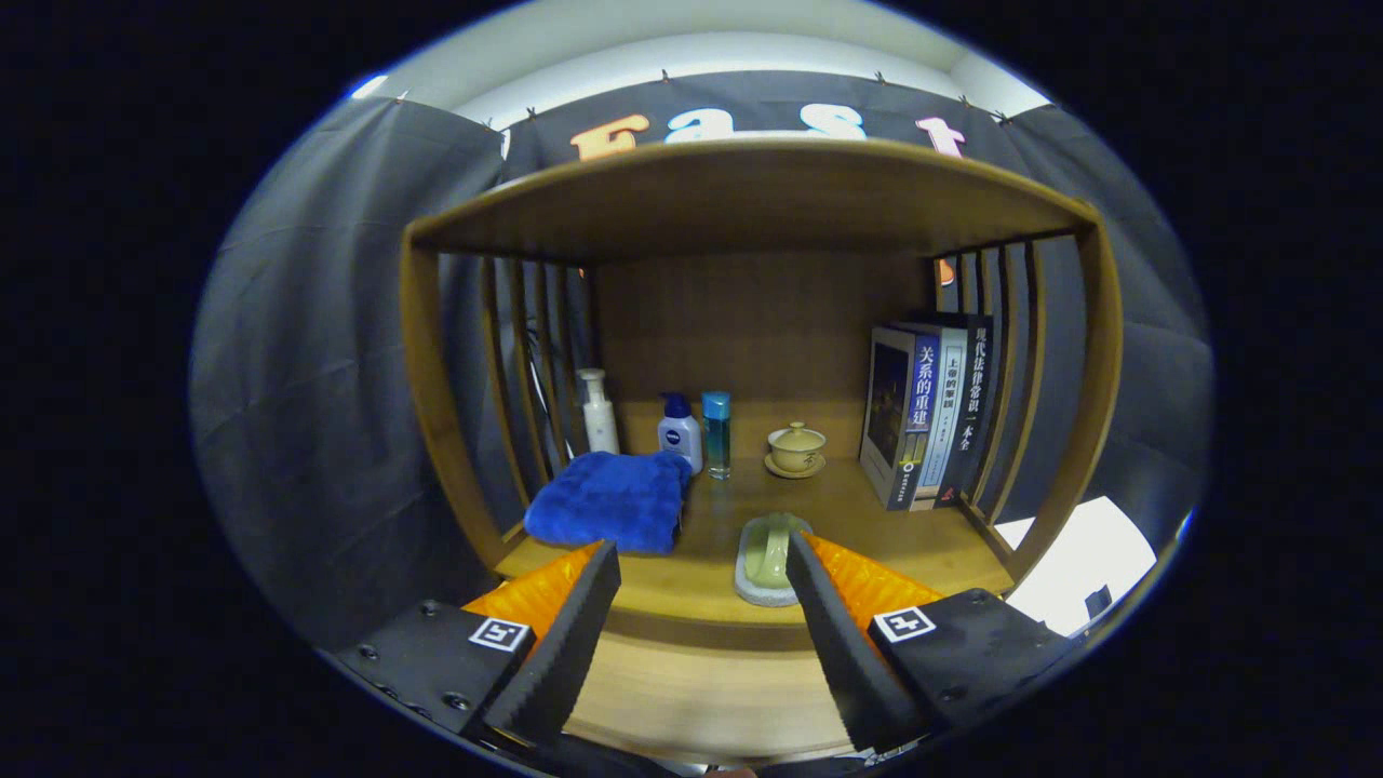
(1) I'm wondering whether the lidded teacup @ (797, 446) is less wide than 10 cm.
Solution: Yes
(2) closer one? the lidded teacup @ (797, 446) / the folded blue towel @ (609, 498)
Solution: Between the lidded teacup @ (797, 446) and the folded blue towel @ (609, 498), the lens is nearest to the folded blue towel.
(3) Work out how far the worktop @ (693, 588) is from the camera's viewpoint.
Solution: The range from the camera to the worktop @ (693, 588) is 29.7 cm.
